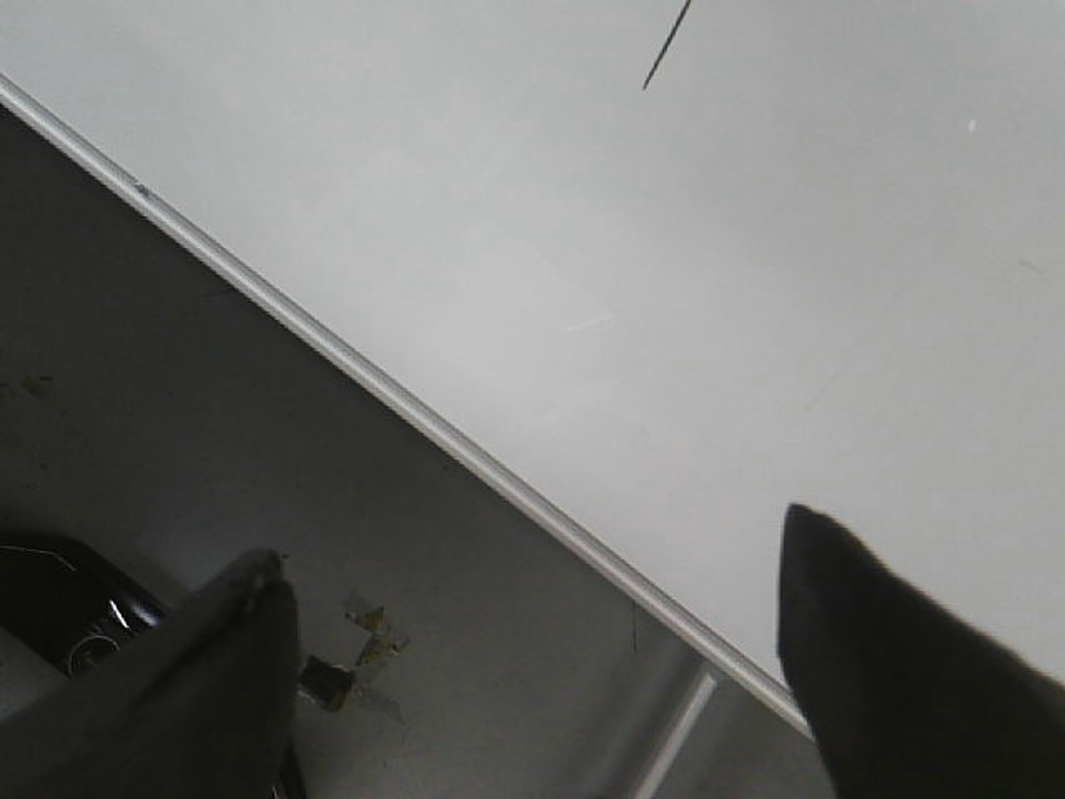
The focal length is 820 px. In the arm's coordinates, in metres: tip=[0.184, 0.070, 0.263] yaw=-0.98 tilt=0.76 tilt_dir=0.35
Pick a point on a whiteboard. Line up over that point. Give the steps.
Whiteboard: at (719, 295)
Going straight down, the gripper lands at: (375, 696)
Error right in the picture ~ 0.121 m
Error up in the picture ~ 0.151 m
Picture right, in the arm's axes = (cos(yaw), sin(yaw)) = (cos(-0.98), sin(-0.98)) = (0.557, -0.830)
Picture up, in the arm's axes = (-sin(yaw), cos(yaw)) = (0.830, 0.557)
Move = error right * picture right + error up * picture up = 0.121 * (0.557, -0.830) + 0.151 * (0.830, 0.557) = (0.193, -0.016) m
Target = tip + move = (0.184, 0.070) + (0.193, -0.016) = (0.377, 0.054) m
Distance to move = sqrt(0.193**2 + (-0.016)**2) = 0.194 m
Lined up already (within 0.02 m)? 0.194 >= 0.02, so no
